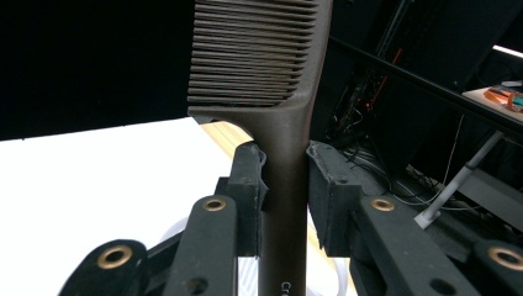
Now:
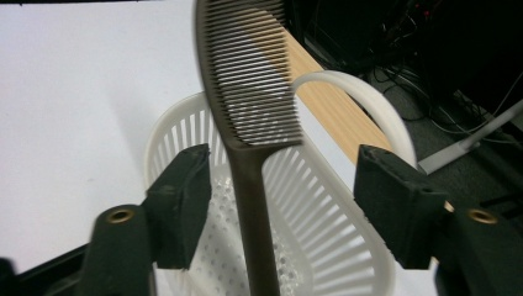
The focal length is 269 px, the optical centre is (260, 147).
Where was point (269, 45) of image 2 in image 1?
moved
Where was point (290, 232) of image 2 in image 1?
out of view
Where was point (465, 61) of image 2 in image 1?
[407, 141]
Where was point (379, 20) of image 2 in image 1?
[330, 113]
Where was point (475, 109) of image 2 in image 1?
[427, 180]
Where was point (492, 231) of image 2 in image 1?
on the gripper
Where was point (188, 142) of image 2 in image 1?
hidden
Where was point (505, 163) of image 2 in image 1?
[467, 229]
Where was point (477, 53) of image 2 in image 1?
[415, 135]
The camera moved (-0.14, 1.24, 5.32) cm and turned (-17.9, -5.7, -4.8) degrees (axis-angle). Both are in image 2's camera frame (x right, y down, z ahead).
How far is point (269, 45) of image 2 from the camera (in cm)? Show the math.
In image 1: it moved, so can't triangulate
Depth by eye: about 8.8 cm
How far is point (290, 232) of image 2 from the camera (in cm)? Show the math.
In image 1: out of view, so can't triangulate
Depth by eye: about 20.7 cm
